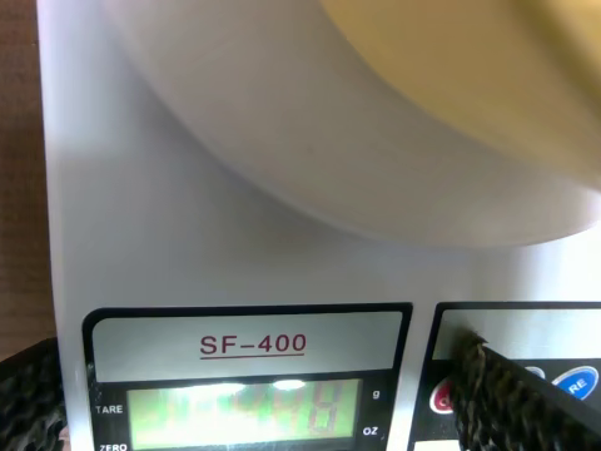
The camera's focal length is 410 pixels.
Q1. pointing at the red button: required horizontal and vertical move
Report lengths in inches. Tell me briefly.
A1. 1.6 in right and 0.2 in down, roughly.

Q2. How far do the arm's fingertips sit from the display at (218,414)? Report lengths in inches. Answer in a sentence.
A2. It's 0.6 in.

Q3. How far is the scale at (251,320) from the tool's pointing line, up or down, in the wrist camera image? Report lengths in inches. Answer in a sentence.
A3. Move 0.7 in up.

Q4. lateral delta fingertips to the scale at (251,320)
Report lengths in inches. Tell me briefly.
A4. Just about 0.1 in left.

